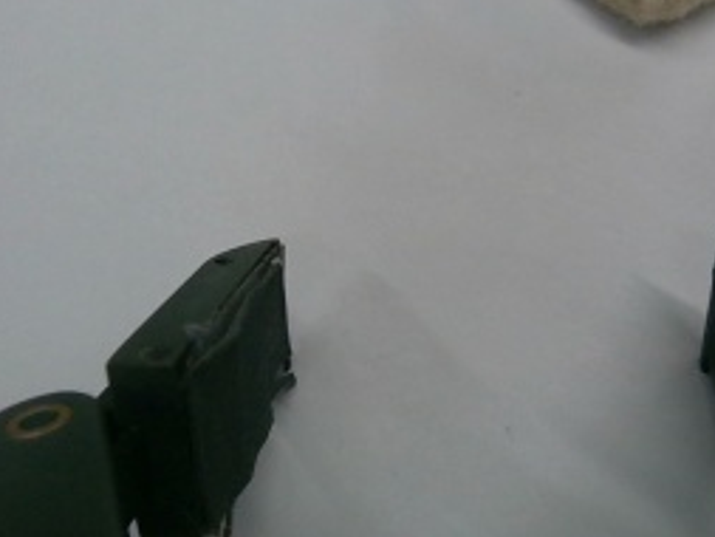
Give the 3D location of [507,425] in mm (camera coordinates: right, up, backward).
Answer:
(25, -26, -101)

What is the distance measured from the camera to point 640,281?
10.9 centimetres

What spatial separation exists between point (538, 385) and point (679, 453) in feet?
0.083

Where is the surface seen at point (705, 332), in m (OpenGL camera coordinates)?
(0.059, -0.011, -0.097)

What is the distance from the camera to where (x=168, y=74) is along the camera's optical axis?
0.147m

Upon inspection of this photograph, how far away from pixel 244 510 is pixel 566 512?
51 millimetres

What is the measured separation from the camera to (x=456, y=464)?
100mm

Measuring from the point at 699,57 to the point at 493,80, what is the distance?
49mm

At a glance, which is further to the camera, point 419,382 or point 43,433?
point 419,382

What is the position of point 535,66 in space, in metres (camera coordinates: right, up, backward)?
(0.041, 0.046, -0.135)

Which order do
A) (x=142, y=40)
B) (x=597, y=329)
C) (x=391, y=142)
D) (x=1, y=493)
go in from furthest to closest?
(x=142, y=40)
(x=391, y=142)
(x=597, y=329)
(x=1, y=493)

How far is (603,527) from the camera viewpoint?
0.093 meters

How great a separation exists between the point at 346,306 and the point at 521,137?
0.170 ft

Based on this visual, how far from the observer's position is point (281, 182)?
5.09 inches

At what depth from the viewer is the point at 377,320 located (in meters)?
0.113

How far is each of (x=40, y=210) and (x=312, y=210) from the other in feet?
0.182

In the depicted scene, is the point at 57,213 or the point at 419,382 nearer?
the point at 419,382

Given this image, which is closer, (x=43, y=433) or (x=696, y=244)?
(x=43, y=433)

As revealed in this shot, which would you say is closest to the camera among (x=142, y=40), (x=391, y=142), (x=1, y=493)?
(x=1, y=493)

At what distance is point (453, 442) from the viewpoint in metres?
0.102

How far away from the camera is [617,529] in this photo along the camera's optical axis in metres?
0.092

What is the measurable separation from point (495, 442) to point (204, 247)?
2.61 inches

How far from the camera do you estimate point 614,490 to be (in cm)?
9.4
